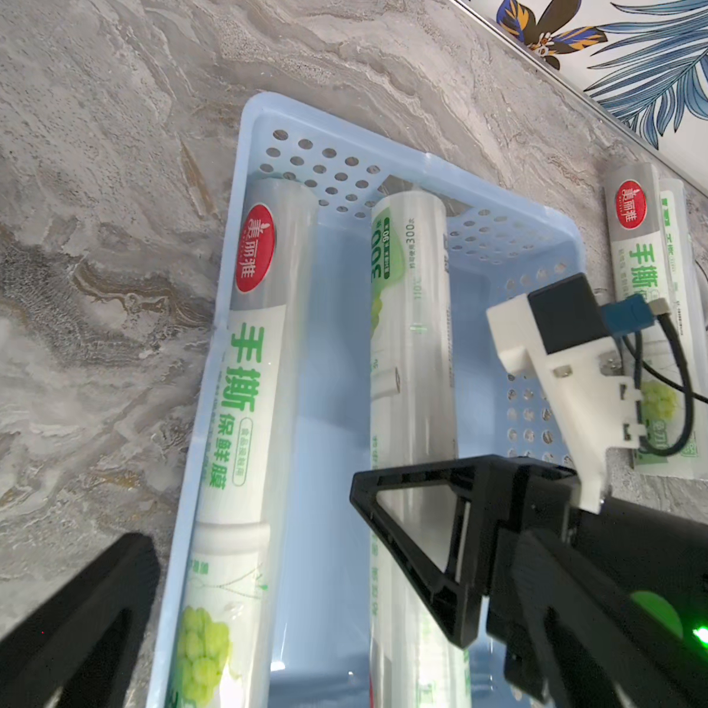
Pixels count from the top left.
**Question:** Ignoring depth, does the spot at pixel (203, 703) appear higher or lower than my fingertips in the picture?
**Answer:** lower

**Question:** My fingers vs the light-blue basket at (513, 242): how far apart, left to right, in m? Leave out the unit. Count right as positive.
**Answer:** 0.134

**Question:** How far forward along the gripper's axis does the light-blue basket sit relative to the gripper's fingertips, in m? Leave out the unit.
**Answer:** 0.236

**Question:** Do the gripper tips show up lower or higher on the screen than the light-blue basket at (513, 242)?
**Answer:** lower

